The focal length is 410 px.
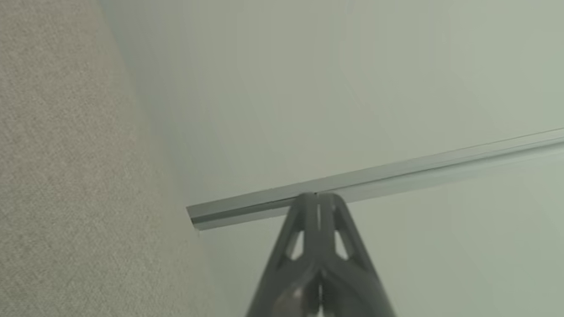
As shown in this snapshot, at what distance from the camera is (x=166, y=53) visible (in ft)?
2.193

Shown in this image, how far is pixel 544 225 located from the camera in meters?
0.794

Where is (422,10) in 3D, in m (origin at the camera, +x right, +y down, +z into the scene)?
(0.221, -0.234, 0.634)

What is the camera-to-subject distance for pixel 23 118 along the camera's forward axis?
23.1 cm

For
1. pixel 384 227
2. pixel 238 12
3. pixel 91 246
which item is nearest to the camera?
pixel 91 246

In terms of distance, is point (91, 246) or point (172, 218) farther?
point (172, 218)

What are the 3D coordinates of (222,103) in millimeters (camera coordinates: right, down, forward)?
(-97, -91, 701)

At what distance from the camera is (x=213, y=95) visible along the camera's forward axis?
0.695 meters

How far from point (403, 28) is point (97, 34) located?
0.468 m

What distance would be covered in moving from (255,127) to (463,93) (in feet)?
1.200

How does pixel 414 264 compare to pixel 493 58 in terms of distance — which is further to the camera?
pixel 414 264

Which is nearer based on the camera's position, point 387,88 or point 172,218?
point 172,218

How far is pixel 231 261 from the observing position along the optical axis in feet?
2.763

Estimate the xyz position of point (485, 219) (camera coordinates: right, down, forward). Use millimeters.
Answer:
(413, 123, 792)

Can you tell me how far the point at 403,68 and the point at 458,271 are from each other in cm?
46.5

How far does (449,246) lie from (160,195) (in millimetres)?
649

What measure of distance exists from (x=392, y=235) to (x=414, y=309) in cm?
21.3

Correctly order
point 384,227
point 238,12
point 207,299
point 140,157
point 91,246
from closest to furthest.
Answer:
point 91,246, point 140,157, point 207,299, point 238,12, point 384,227

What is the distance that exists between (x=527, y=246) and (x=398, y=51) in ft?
1.690

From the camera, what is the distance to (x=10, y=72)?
0.757 feet

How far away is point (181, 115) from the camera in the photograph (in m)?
0.711

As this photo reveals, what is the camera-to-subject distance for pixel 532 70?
66.9 cm

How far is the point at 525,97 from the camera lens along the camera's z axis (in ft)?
2.260
